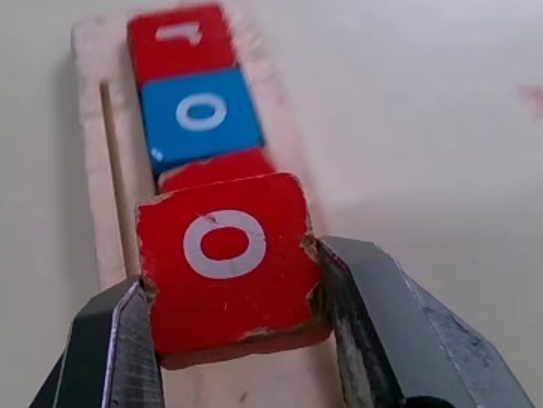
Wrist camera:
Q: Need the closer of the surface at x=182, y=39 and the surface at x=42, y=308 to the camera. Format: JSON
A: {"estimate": "surface at x=42, y=308"}
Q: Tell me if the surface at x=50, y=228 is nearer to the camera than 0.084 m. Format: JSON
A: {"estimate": false}
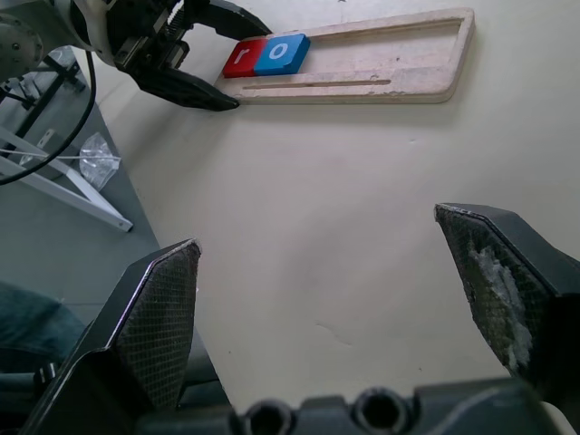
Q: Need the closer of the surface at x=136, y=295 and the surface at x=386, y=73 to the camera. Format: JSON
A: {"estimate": "surface at x=136, y=295"}
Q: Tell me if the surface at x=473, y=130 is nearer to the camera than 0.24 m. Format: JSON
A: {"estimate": true}
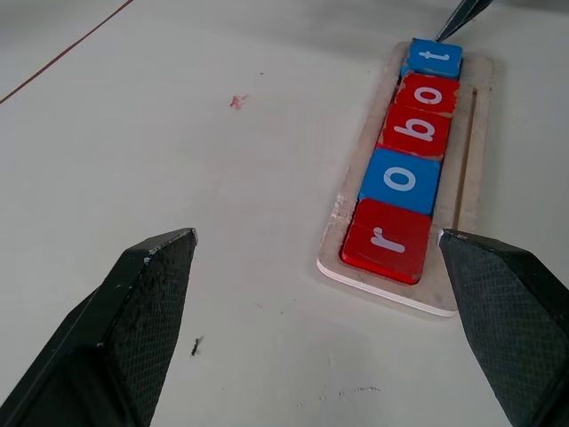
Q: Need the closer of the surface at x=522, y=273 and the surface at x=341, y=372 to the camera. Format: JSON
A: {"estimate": "surface at x=522, y=273"}
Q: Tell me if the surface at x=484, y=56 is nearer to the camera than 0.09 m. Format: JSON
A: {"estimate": false}
